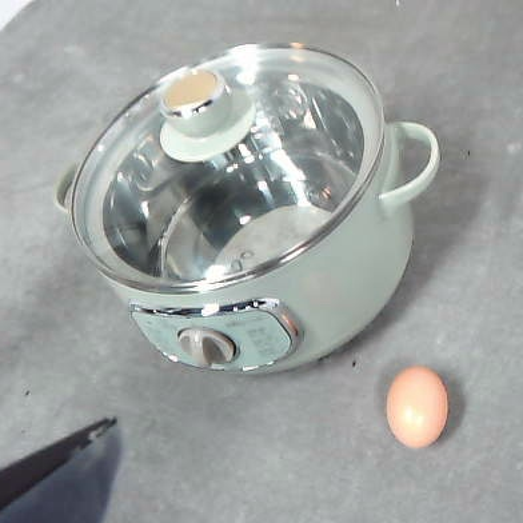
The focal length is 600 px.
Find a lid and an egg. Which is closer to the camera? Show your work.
Lid: at (243, 156), depth ≈ 51.8 cm
Egg: at (418, 403), depth ≈ 40.8 cm
Comparison: 40.8 < 51.8
Answer: egg
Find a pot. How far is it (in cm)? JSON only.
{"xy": [238, 206], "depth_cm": 55.0}
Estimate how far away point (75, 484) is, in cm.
10.6
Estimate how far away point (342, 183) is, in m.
0.498
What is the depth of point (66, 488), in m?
0.103
